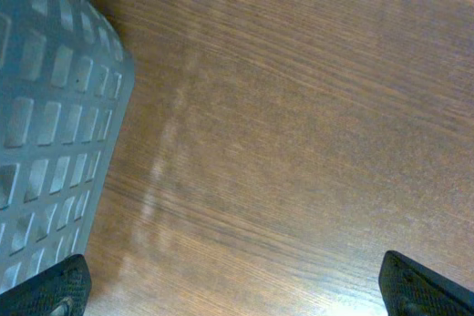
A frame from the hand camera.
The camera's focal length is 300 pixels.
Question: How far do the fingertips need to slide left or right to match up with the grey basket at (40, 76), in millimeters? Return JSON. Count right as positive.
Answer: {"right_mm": -107}

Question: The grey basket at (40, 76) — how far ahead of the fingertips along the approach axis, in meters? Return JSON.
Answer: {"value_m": 0.094}

